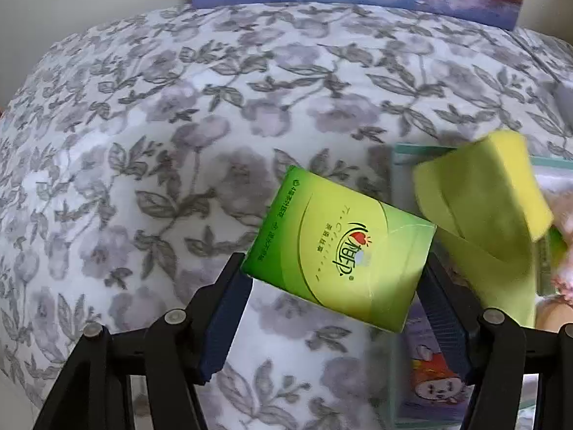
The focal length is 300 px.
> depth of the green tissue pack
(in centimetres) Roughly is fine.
10
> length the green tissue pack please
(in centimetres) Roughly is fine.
6
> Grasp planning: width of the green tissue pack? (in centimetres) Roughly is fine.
4
